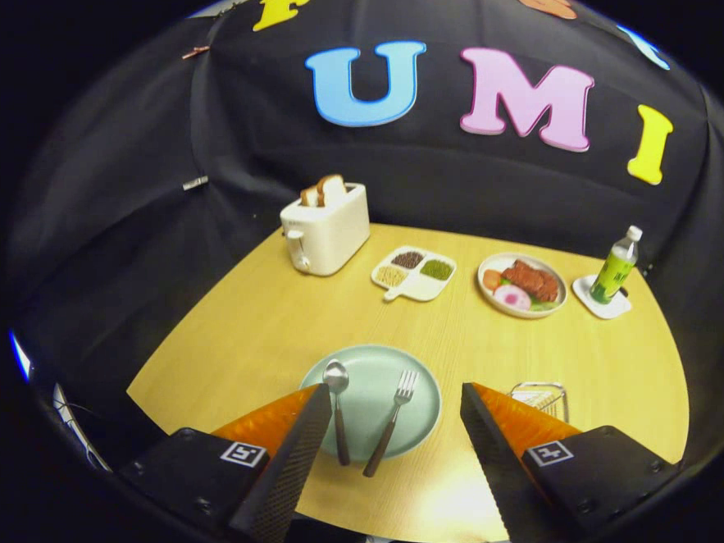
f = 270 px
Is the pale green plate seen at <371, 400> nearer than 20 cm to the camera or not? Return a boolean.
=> false
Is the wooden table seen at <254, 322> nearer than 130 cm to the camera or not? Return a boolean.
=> true
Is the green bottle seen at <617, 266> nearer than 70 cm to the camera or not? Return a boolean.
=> true
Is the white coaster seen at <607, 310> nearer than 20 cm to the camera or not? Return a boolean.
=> false
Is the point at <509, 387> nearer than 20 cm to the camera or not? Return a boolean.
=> false
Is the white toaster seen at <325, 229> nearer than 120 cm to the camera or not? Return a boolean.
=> true
